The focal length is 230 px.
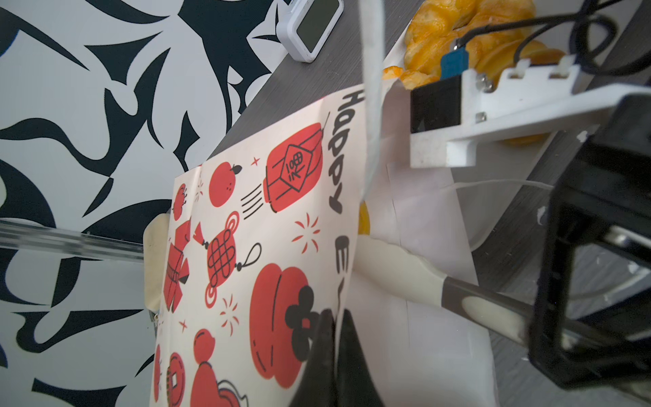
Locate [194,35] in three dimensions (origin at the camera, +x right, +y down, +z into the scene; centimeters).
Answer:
(-26.9, -28.6, 43.5)

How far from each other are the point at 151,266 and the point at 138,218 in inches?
8.41

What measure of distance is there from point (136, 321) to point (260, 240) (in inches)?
21.04

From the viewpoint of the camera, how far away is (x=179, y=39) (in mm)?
427

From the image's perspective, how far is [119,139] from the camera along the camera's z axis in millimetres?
452

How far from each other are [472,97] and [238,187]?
16.5 cm

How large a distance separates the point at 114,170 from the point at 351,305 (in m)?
0.57

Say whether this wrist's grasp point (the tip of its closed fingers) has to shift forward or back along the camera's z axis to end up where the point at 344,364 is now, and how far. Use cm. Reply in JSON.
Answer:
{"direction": "back", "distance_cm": 2.7}

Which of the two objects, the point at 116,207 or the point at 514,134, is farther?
the point at 116,207

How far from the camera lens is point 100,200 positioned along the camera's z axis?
0.49 m

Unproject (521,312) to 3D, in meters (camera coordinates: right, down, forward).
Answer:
(0.086, 0.051, 0.104)

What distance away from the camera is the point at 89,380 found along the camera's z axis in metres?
0.36

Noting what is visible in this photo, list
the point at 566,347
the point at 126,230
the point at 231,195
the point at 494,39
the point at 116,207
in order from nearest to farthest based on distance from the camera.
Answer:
the point at 566,347, the point at 231,195, the point at 494,39, the point at 116,207, the point at 126,230

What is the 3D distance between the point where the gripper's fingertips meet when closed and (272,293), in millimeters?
47

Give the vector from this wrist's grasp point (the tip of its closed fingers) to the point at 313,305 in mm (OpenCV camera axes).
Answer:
(-9, -2, 12)

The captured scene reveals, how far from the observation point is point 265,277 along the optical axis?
0.441ft

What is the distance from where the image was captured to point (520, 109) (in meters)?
0.10

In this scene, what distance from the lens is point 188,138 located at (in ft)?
1.70

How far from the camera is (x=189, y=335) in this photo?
0.17 m

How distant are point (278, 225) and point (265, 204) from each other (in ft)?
0.07

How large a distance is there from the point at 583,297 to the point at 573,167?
0.479 ft

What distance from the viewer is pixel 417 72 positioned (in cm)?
26.0

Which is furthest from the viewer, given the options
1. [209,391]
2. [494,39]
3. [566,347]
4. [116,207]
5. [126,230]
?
[126,230]

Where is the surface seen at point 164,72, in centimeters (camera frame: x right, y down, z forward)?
(-32.9, -22.2, 43.9)

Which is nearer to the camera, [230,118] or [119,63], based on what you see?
[119,63]

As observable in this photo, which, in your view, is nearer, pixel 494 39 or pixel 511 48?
pixel 511 48

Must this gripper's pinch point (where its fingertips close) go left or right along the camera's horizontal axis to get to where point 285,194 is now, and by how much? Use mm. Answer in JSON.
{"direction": "left", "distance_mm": 30}
